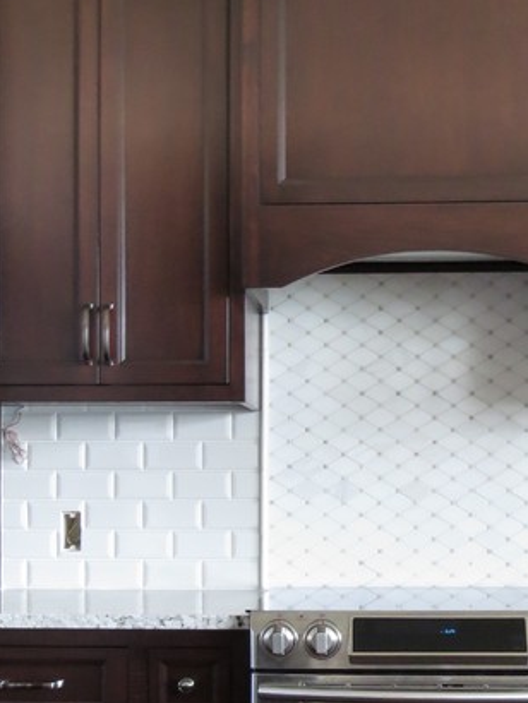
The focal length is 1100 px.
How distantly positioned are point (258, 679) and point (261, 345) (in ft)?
3.48

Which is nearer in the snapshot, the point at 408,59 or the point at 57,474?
the point at 408,59

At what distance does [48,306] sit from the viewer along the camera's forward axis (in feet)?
9.40

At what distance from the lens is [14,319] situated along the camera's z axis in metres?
2.87

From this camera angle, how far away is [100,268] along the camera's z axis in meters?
2.85

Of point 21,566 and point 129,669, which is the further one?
point 21,566

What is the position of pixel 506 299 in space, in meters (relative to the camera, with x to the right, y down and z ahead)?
(0.68, -0.14, 3.10)

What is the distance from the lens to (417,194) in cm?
264

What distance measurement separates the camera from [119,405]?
2.90 m

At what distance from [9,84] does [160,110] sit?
1.27 feet

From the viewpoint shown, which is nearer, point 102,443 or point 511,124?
point 511,124

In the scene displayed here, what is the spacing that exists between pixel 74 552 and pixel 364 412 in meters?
0.92

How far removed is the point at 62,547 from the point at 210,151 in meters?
1.18

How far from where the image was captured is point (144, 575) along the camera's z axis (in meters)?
3.11

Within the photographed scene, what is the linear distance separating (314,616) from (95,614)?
51 cm

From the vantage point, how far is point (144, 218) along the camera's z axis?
2.86 m

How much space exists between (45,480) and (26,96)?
104 cm

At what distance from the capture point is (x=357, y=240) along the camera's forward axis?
2.64 meters

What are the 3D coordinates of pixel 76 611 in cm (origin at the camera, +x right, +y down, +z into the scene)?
(-43, 60, 253)

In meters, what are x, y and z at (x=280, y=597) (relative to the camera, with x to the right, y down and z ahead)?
(0.04, 0.62, 2.75)

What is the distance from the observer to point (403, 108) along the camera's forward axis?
2.67m
